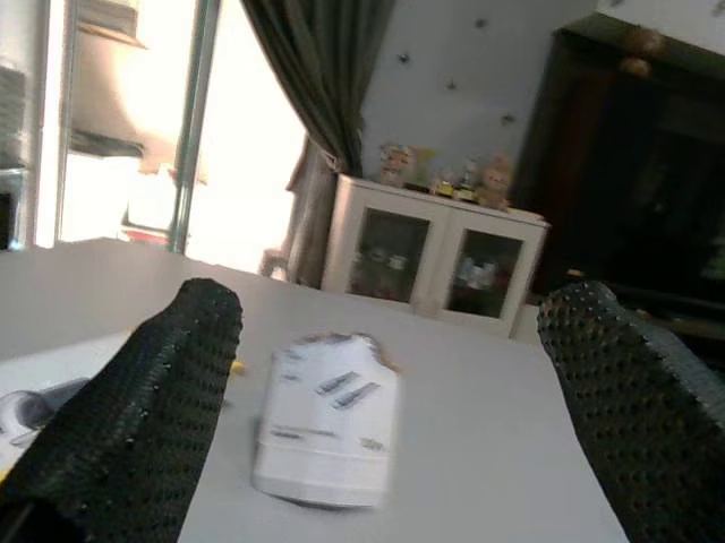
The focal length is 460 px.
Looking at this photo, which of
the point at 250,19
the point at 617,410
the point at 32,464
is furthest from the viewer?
the point at 250,19

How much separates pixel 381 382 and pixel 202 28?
1375 mm

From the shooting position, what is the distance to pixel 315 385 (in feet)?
1.039

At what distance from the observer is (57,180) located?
143.2 cm

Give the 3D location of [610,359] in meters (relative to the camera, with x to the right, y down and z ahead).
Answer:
(0.043, 0.016, 0.078)

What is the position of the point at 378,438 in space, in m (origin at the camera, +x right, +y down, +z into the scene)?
(0.013, 0.120, 0.316)

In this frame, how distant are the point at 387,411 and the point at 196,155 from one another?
133.9 centimetres

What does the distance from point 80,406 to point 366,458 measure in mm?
276

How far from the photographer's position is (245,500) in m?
0.285

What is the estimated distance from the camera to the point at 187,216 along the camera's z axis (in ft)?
4.984

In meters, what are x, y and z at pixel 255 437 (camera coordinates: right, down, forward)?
(-0.080, 0.132, 0.351)

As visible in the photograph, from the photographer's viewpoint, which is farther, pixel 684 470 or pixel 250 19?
pixel 250 19

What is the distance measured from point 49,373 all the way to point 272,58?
1.179 metres

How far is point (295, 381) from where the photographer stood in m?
0.318

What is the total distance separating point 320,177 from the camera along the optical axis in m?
1.500

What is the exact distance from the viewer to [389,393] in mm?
330

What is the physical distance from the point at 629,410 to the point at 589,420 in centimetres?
1.2

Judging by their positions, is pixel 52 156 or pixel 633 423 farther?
pixel 52 156

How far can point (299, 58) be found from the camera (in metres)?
1.334

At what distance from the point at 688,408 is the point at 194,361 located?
0.072m

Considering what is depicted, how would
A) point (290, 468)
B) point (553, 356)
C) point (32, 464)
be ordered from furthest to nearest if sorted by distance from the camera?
point (290, 468)
point (553, 356)
point (32, 464)

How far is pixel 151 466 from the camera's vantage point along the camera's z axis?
62 millimetres
